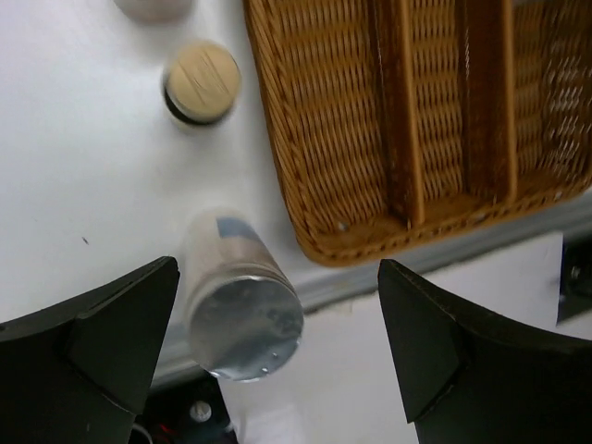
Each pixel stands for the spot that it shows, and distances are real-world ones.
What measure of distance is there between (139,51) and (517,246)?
1.376 ft

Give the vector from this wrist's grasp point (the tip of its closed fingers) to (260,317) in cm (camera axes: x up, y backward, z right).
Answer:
(-2.7, -2.4, -0.8)

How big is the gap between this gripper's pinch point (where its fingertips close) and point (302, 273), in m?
0.196

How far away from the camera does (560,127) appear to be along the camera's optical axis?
346mm

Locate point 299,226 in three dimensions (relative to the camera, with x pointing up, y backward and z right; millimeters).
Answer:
(-1, -261, 7)

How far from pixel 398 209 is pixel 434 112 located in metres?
0.096

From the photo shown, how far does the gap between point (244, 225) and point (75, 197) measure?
13.0 centimetres

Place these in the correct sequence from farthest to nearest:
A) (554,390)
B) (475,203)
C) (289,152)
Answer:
(475,203) → (289,152) → (554,390)

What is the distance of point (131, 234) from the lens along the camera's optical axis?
0.292 metres

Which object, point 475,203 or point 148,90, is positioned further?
point 475,203

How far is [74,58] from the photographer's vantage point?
0.251 m

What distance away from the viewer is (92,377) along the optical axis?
0.088m

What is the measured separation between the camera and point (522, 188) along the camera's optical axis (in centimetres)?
34.0

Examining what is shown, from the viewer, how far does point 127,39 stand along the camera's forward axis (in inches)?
10.10

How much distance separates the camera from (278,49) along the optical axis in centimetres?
22.8

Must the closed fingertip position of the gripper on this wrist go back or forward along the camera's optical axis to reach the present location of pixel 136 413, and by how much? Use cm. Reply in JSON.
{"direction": "back", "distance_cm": 3.6}

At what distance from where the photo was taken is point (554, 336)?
7.3cm

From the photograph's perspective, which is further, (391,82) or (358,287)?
(358,287)

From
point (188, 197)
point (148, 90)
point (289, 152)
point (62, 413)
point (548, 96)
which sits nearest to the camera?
point (62, 413)

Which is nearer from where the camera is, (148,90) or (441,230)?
(148,90)

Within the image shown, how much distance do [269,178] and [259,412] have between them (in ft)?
0.774

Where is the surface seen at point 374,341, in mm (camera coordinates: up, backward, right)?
(-123, -382, 89)

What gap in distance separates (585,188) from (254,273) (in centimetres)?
32.8

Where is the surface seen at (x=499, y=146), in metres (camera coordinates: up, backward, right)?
(0.066, -0.303, 0.177)

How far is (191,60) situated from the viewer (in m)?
0.137

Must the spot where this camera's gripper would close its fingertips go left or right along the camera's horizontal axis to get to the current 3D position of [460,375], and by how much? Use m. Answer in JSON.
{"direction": "right", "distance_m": 0.042}

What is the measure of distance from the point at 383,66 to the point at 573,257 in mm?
341
